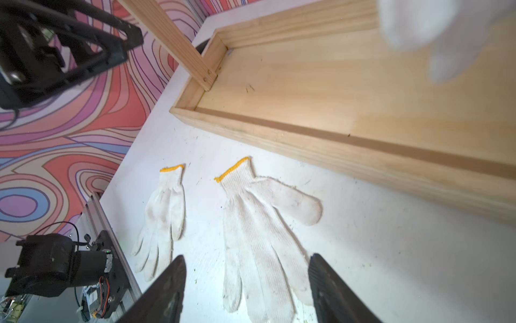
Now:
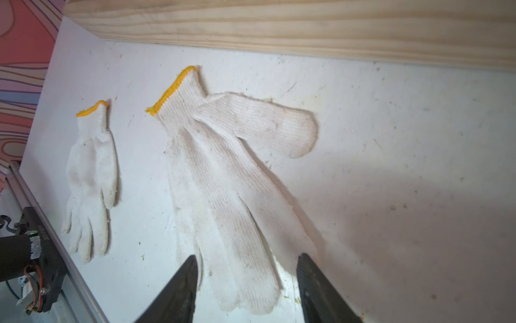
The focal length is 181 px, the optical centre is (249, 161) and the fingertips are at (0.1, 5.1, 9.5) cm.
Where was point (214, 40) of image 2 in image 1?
[263, 146]
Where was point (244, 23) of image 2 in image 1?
[283, 147]
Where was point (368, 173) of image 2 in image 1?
[350, 242]
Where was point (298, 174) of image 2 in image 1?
[309, 236]
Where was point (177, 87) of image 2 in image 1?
[236, 168]
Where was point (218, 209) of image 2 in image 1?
[257, 252]
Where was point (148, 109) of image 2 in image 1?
[215, 178]
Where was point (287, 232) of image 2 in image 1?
[300, 272]
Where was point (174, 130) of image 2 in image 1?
[231, 194]
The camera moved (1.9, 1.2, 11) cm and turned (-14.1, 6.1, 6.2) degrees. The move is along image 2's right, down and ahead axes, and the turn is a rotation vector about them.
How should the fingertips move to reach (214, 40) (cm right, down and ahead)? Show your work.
Match in image 1: (263, 146)
Lens distortion: small, but non-square pixels can throw off triangulation
Depth by eye: about 17.0 cm
Right of the camera: about -3.3 cm
Down from the camera: about -10.6 cm
Offset = (right, down, depth) - fingertips = (-3.3, -10.6, 17.0) - (0.1, 5.1, 9.5) = (-3.4, -15.7, 7.5) cm
Would closing now pinch that exact spot? no
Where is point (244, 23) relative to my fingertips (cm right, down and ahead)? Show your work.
Match in image 1: (283, 147)
Lens distortion: small, but non-square pixels can throw off triangulation
Depth by eye: about 13.4 cm
Right of the camera: about -0.3 cm
Down from the camera: about -9.5 cm
Offset = (right, down, depth) - fingertips = (-0.3, -9.5, 13.4) - (0.1, 5.1, 9.5) = (-0.4, -14.6, 3.9) cm
Would closing now pinch that exact spot? no
